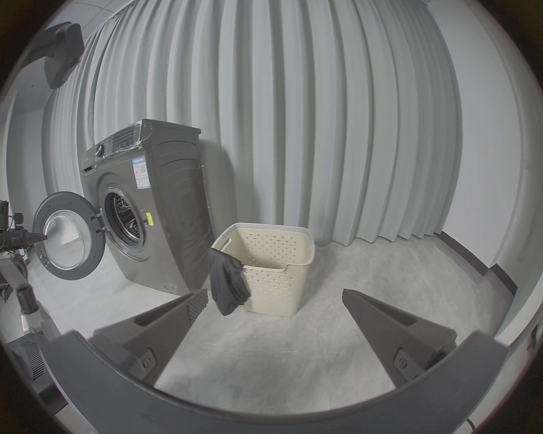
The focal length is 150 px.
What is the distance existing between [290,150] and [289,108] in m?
0.26

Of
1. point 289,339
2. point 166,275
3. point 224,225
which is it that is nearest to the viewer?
point 289,339

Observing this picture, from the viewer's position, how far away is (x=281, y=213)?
1046 millimetres

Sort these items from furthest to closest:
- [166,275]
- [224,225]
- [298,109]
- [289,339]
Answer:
[224,225] → [298,109] → [166,275] → [289,339]

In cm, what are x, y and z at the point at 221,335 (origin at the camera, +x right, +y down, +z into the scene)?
(-22.0, 52.2, 51.2)

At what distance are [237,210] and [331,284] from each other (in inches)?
29.96

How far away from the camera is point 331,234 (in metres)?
1.09

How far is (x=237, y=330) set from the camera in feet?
1.78

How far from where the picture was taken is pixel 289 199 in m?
0.99

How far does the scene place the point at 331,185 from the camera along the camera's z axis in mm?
912

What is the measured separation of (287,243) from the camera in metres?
0.71

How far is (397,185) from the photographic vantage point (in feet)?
2.91

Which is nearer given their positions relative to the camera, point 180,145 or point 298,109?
point 180,145

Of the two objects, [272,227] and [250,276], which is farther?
[272,227]

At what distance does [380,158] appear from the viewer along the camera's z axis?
82.8 cm

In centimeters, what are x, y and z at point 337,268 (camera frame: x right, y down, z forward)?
(43.4, 34.5, 89.5)

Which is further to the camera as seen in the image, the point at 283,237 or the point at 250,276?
the point at 283,237

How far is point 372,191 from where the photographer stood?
0.95m

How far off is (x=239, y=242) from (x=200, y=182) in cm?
39.6

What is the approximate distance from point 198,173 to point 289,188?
0.57m

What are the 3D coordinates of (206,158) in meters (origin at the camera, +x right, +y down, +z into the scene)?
(-0.418, -0.375, 0.860)

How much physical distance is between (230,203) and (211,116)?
0.59 meters

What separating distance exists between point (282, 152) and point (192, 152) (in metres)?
0.53
